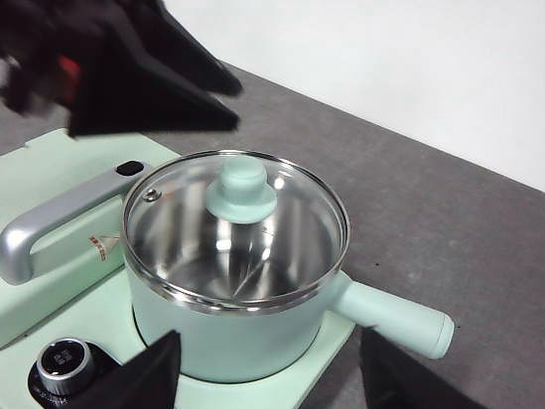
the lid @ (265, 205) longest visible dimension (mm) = 154
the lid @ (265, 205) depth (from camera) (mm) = 297
